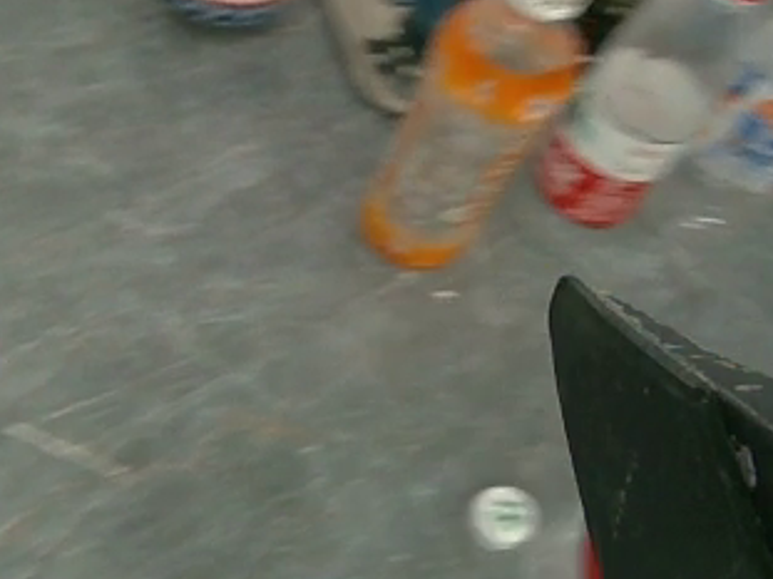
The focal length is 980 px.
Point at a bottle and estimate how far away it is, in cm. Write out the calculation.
Location: (505, 53)
Edges: (422, 68), (529, 141)
Apparent span = sqrt((529 - 422)^2 + (141 - 68)^2) = 130 px
Physical span: about 6.3 cm
Depth = focal length * physical span / apparent span = 980 * 6.3 / 130 = 47.5 cm
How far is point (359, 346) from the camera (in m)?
0.544
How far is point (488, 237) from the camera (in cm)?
60.3
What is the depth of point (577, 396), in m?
0.137
